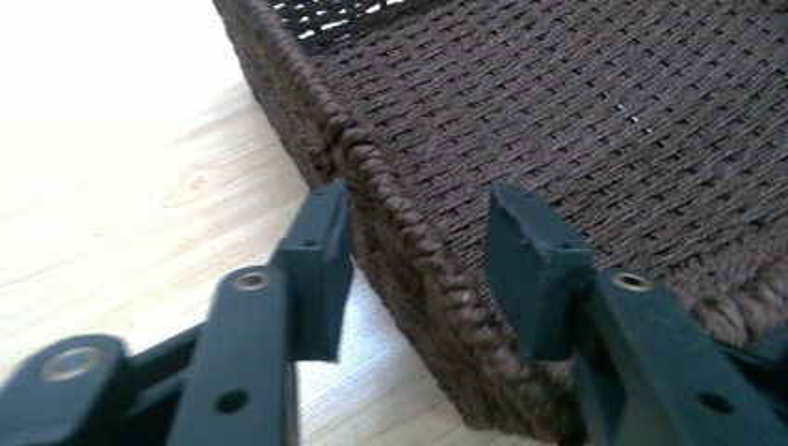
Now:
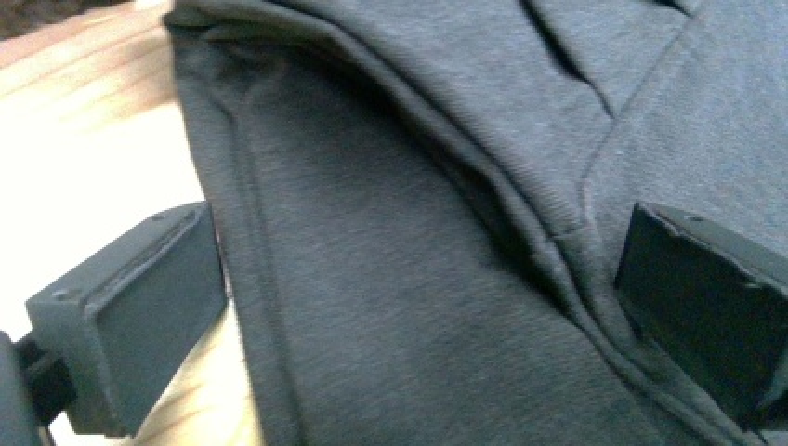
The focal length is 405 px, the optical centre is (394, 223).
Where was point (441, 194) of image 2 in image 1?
out of view
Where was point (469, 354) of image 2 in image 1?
out of view
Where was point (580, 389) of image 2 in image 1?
out of view
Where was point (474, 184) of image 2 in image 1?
out of view
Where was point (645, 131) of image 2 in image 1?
out of view
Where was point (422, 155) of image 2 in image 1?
out of view
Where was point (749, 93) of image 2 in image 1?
out of view
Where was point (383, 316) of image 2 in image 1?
out of view
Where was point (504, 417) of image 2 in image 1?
out of view
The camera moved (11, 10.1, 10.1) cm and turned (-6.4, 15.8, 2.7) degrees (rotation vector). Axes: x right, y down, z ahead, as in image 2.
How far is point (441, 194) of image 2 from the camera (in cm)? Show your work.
Same point in image 1: out of view, so can't triangulate
Depth by eye ≈ 10.1 cm
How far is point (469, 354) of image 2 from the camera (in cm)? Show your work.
Same point in image 1: out of view, so can't triangulate
Depth by eye ≈ 8.9 cm
